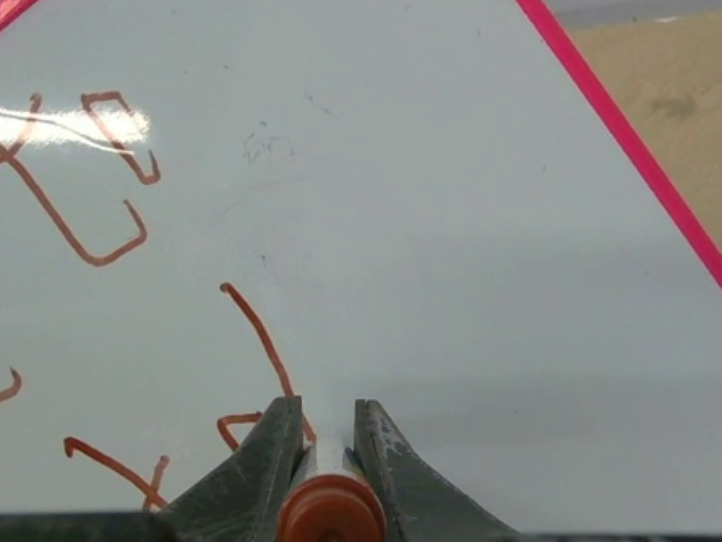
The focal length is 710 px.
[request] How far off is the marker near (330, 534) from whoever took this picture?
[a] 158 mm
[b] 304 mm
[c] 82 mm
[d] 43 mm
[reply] [c]
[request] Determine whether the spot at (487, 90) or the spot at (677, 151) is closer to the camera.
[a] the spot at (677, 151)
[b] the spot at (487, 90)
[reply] [b]
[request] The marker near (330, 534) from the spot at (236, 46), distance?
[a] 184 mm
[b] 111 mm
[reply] [b]
